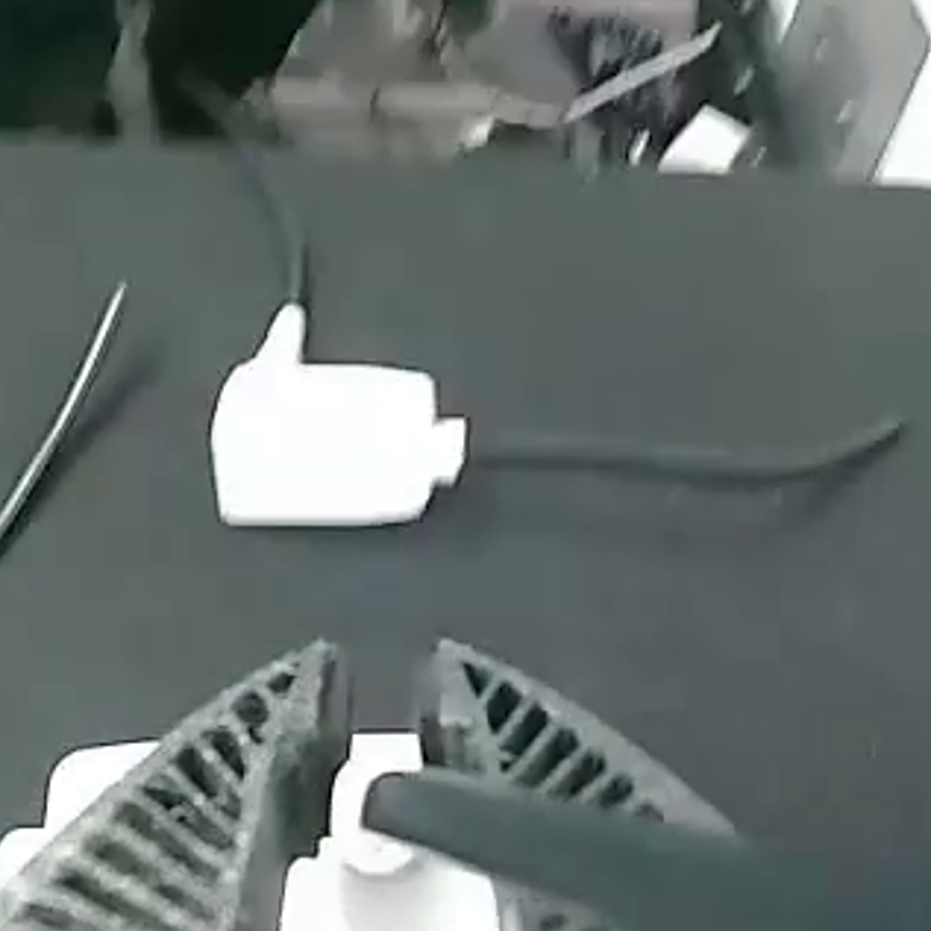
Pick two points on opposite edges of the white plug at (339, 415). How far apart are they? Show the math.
Physical span ≈ 5.1 cm
Edge pixels: (215, 415), (436, 415)
Apparent span = 436 - 215 = 221 px
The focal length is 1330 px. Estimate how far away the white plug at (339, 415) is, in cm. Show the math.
Depth = focal length * physical span / apparent span = 1330 * 5.1 / 221 = 30.7 cm
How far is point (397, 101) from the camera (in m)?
1.521
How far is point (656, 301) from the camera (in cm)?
37.3
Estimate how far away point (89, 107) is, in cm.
89.9
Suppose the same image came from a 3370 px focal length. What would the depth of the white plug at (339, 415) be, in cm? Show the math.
Depth = focal length * physical span / apparent span = 3370 * 5.1 / 221 = 77.8 cm
